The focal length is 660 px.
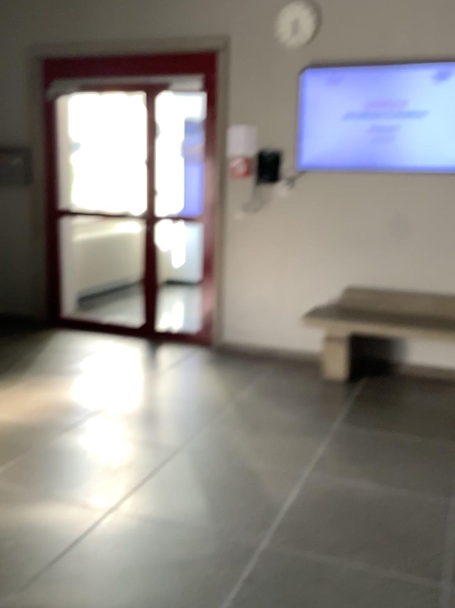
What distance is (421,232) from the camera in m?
4.78

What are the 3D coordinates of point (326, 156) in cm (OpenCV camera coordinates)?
(74, -109, 488)

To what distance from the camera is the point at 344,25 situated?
4715mm

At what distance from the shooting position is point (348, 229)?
497cm

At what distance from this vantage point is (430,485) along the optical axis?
3.10m

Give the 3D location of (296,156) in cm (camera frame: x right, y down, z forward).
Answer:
(52, -111, 496)

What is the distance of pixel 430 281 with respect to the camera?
4801mm

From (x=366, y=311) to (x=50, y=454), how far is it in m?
2.53

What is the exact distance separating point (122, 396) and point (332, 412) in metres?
1.33

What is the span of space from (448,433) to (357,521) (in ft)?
4.03

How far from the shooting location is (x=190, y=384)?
15.0ft

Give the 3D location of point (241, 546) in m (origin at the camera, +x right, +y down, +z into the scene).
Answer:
(0.05, 0.93, 2.57)

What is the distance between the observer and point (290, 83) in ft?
16.3

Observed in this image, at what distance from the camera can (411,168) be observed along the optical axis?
465cm

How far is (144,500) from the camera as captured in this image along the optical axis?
2.93 metres

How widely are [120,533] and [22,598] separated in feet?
1.58

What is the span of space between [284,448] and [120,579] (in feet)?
4.41
